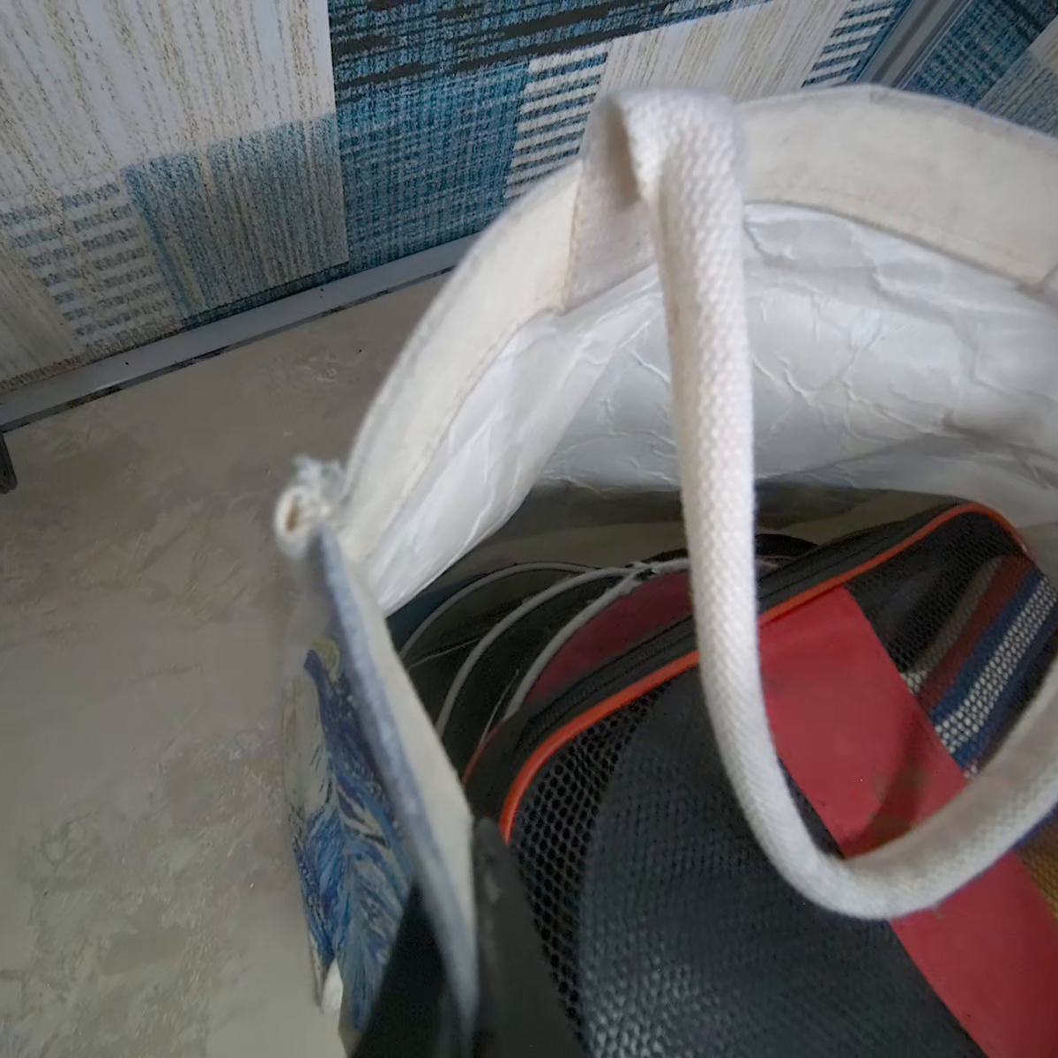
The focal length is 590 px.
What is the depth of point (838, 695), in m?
0.190
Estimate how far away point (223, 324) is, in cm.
42.8
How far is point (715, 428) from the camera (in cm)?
10.5
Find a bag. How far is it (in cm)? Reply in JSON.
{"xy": [1015, 321], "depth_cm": 16.2}
